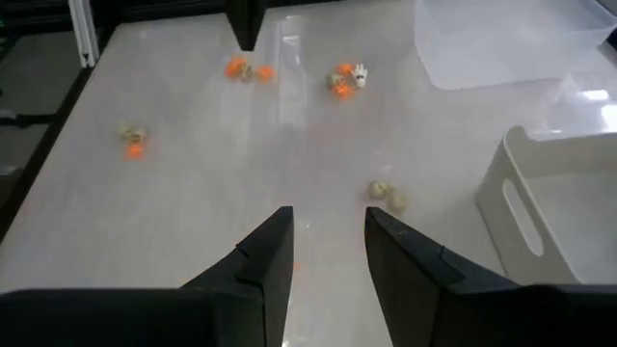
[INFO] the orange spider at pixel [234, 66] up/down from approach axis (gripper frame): up by 4 centimetres
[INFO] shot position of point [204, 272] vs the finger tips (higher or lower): lower
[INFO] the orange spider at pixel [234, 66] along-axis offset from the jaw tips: 37 centimetres
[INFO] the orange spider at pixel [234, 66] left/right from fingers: left by 11 centimetres
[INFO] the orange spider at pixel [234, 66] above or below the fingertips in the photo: above
